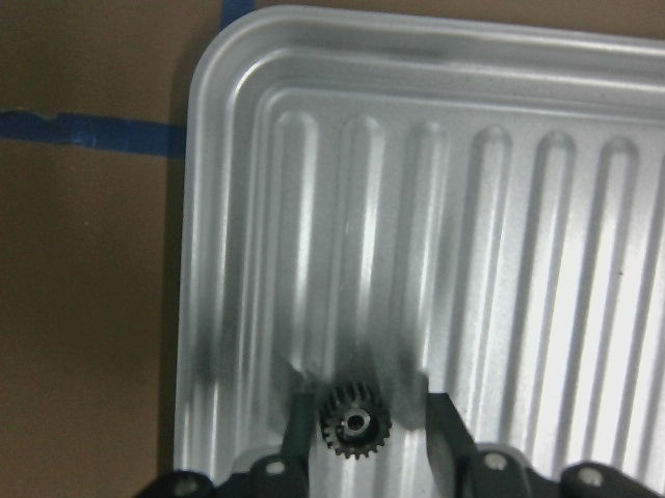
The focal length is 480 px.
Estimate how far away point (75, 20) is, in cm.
14.4
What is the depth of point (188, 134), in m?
0.138
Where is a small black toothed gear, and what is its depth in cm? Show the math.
Pixel: (356, 424)
Opposite edges: (345, 383), (363, 453)
Apparent size = sqrt((363 - 345)^2 + (453 - 383)^2) = 72 px
True size: about 2.2 cm
Distance = focal length * true size / apparent size = 480 * 2.2 / 72 = 14.7 cm
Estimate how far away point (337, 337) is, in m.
0.157
